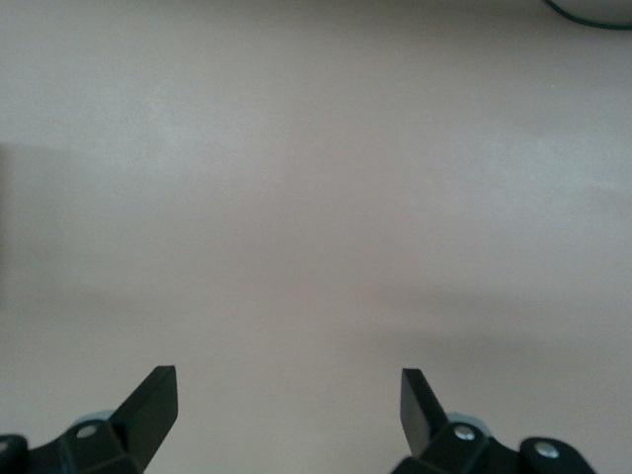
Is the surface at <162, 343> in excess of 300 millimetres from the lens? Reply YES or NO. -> YES
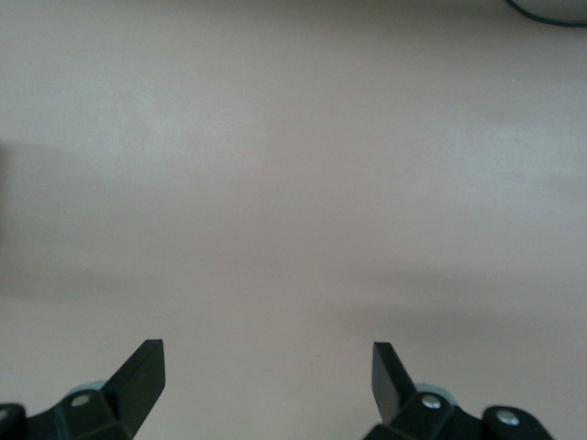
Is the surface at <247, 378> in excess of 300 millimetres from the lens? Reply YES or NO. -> YES
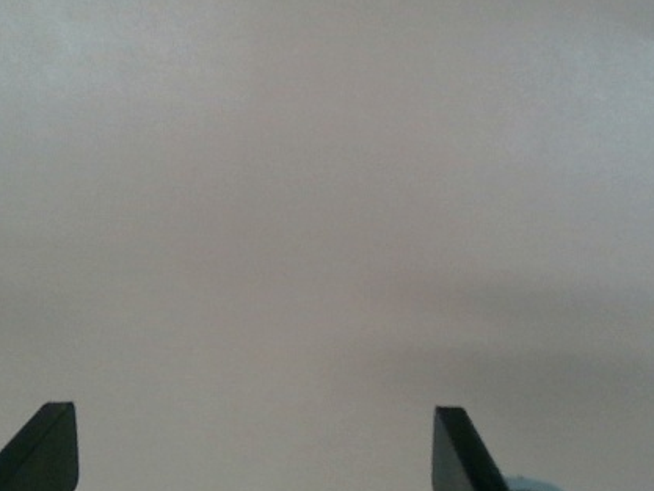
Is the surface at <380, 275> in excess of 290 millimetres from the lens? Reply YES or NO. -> YES
